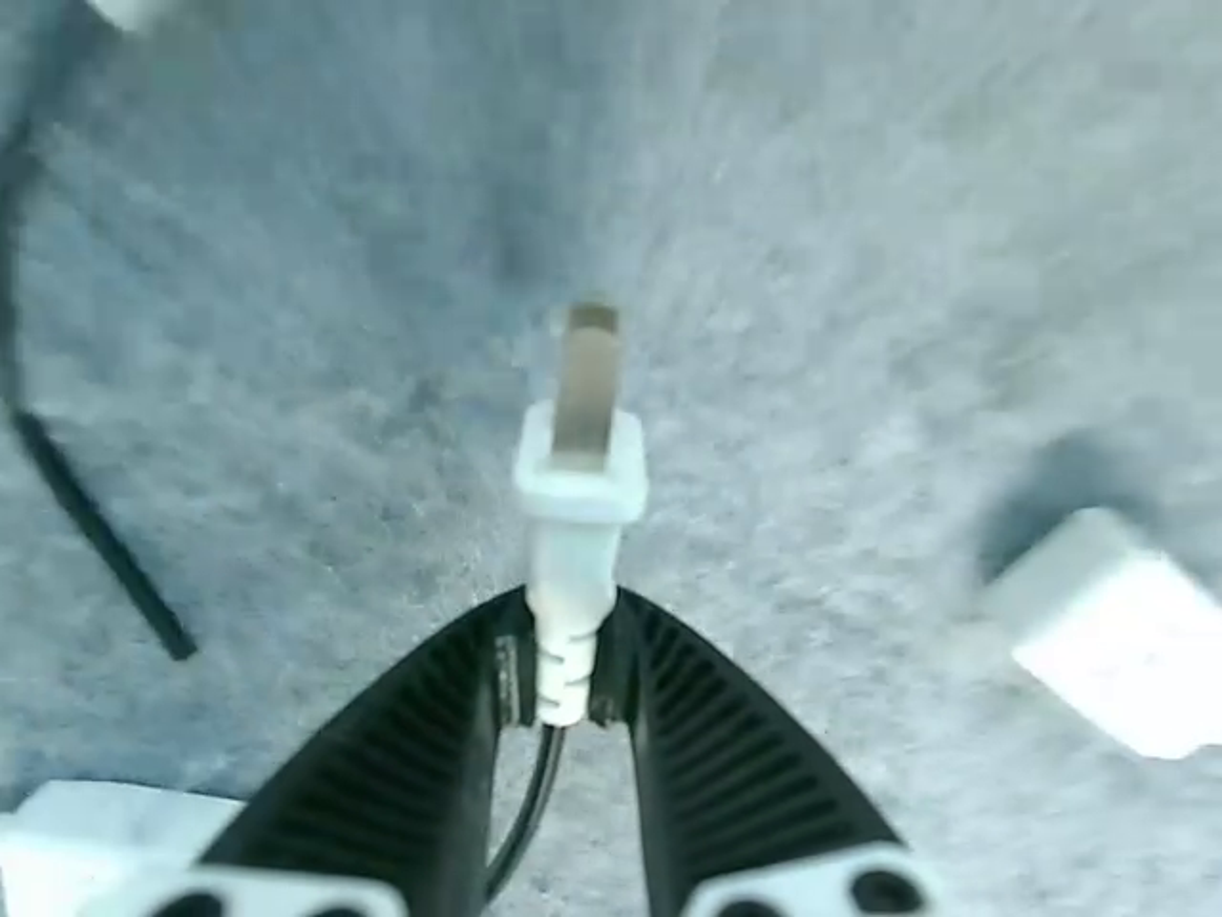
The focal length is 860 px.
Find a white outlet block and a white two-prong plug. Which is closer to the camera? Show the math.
White outlet block: at (1117, 633), depth ≈ 16.6 cm
White two-prong plug: at (577, 480), depth ≈ 9.9 cm
Comparison: 9.9 < 16.6
Answer: white two-prong plug
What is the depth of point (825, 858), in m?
0.08
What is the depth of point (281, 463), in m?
0.16
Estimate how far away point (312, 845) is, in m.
0.08
